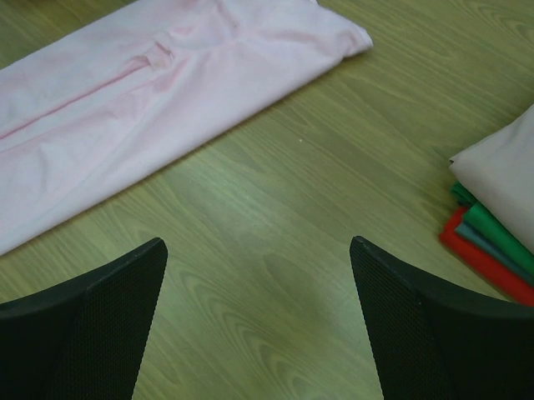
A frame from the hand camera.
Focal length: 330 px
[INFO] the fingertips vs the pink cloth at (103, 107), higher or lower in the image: lower
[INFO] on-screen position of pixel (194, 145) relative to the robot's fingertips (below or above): above
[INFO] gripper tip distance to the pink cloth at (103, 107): 34.1 cm
